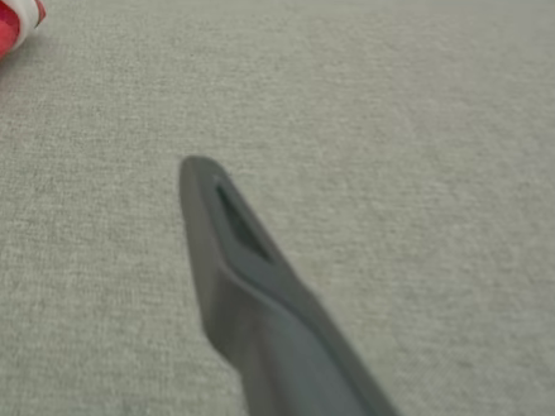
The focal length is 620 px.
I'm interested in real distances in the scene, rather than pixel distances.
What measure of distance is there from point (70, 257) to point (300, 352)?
0.374 ft

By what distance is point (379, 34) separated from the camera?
31.8 centimetres

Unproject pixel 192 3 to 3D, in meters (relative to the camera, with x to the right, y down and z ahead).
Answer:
(-0.042, -0.110, 0.330)

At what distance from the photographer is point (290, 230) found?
20.0cm

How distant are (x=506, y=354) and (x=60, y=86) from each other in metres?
0.171

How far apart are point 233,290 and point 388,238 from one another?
128 millimetres

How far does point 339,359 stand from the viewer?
0.253 feet

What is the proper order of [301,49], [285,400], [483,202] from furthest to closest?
[301,49] > [483,202] > [285,400]

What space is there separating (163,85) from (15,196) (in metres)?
0.087

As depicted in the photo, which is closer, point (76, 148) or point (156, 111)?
point (76, 148)

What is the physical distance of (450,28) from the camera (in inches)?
13.15

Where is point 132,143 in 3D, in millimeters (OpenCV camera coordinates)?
(-50, -23, 217)

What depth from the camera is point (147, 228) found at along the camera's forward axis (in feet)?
0.619

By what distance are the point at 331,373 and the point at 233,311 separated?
0.59 inches

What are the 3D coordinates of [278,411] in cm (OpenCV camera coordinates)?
(0.0, 2.2, 7.5)

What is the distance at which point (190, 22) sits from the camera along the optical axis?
303 millimetres

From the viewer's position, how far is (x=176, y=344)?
163 mm

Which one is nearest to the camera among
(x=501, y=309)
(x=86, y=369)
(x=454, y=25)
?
(x=86, y=369)

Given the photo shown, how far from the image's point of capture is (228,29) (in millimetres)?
300

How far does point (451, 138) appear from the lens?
0.253 metres

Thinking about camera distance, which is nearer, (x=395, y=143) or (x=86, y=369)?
(x=86, y=369)

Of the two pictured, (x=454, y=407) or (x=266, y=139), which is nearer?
(x=454, y=407)

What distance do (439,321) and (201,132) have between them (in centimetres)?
9.7
